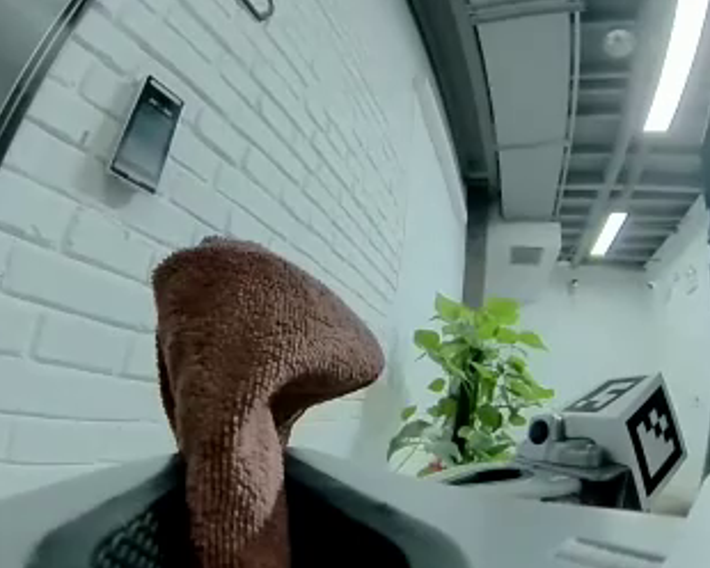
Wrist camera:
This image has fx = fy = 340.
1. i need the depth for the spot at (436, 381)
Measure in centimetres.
162 centimetres
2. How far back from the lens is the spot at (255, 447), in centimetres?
7 centimetres
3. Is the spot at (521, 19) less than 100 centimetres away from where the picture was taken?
No
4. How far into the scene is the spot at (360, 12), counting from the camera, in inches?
45 inches
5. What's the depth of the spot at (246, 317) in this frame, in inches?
3 inches
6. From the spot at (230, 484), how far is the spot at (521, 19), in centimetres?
244 centimetres
